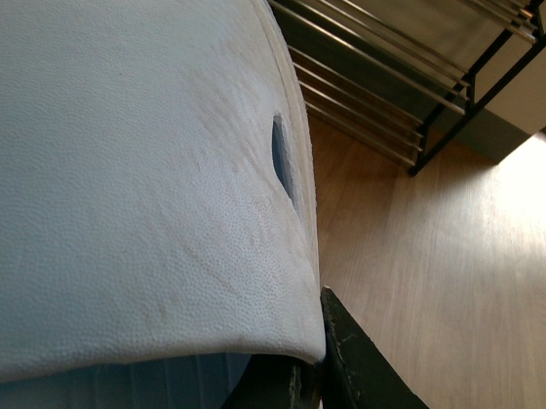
Query: Does the point at <459, 392> sit beyond the 25 centimeters mark from the camera?
Result: yes
Query: Please give distance of the point at <459, 392> from the point at <32, 20>.
Result: approx. 69.5 centimeters
Query: The point at <0, 98> is how far from the camera?
Result: approx. 6.2 centimeters
Query: What is the distance between the camera and the point at <263, 363>?
Result: approx. 6.5 centimeters
